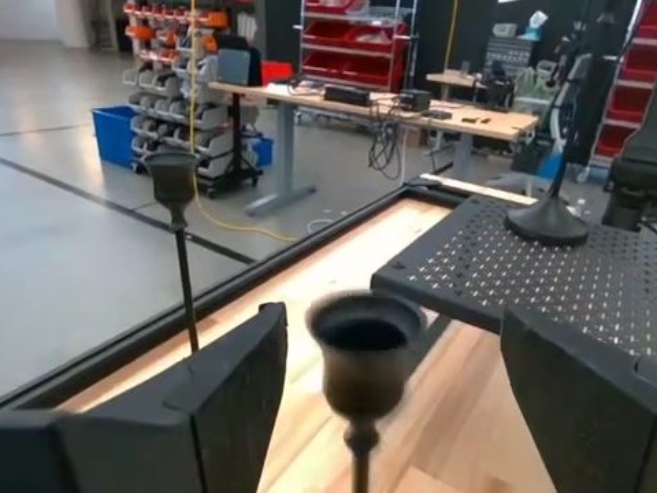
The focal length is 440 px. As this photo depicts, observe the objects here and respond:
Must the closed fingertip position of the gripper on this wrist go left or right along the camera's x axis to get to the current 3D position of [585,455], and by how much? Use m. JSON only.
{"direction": "right", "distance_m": 0.025}

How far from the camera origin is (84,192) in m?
3.07

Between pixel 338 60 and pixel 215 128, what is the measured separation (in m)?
2.76

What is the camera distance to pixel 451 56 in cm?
484.2

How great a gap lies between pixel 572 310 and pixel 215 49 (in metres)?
2.85

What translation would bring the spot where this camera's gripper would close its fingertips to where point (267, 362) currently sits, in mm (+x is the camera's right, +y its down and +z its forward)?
(-29, 3, -20)

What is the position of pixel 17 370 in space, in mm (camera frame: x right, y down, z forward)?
(-1072, 428, 1587)

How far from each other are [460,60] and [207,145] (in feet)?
10.43

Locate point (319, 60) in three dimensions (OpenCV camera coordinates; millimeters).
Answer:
(-99, -2247, 5398)

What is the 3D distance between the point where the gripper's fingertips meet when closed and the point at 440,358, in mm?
345

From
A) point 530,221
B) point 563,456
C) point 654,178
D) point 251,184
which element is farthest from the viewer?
point 251,184

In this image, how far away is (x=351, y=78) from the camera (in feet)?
17.24

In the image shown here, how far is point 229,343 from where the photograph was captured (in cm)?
8.3

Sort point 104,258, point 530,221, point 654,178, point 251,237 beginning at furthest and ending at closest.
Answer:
point 251,237, point 104,258, point 654,178, point 530,221

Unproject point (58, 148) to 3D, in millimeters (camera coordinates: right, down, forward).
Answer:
(-2255, -819, 3849)

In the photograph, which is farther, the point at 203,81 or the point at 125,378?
the point at 203,81

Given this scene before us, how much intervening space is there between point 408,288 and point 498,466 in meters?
0.16

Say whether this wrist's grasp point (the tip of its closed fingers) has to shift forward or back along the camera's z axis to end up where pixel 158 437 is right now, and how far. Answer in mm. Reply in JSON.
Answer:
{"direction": "back", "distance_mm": 57}

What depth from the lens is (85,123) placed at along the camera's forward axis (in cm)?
431.0

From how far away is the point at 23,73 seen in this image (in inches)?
220.05

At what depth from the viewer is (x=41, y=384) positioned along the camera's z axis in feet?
1.21

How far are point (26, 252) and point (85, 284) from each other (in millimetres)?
472

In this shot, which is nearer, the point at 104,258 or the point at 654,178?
the point at 654,178

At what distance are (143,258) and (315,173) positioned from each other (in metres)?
1.85

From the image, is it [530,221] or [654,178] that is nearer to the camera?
[530,221]

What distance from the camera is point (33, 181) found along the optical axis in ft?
10.41

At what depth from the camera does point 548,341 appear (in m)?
0.08
